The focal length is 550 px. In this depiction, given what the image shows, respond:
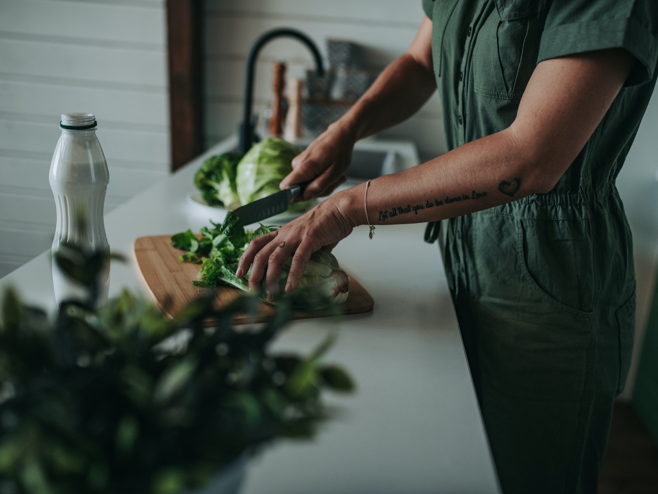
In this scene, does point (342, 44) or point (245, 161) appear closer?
point (245, 161)

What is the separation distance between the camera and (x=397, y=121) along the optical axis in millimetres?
1335

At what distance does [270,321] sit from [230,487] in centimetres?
12

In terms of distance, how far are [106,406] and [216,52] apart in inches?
88.6

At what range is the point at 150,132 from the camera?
8.24ft

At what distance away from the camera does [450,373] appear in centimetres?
70

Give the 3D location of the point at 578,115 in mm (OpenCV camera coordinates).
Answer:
(324, -171, 712)

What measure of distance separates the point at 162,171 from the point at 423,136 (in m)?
1.20

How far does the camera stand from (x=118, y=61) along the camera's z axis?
2427 millimetres

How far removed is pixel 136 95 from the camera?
2.46 m

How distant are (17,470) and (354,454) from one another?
1.04 feet

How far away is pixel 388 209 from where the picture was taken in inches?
33.2

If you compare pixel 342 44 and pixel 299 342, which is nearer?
pixel 299 342

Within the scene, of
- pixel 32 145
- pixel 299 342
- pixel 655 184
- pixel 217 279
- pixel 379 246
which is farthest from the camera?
pixel 32 145

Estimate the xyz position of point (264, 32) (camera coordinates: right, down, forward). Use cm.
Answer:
(-27, -90, 233)

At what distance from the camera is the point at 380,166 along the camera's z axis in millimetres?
2043

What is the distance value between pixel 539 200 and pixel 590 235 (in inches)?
4.3

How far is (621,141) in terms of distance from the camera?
914 millimetres

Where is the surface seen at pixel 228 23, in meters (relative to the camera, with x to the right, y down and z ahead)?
(-0.42, -0.93, 2.33)

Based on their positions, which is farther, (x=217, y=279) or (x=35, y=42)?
(x=35, y=42)

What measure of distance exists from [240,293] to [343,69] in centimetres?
156

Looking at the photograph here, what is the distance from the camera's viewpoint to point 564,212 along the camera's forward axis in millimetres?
916

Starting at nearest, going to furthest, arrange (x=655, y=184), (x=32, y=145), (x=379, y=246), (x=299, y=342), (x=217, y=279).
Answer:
1. (x=299, y=342)
2. (x=217, y=279)
3. (x=379, y=246)
4. (x=655, y=184)
5. (x=32, y=145)
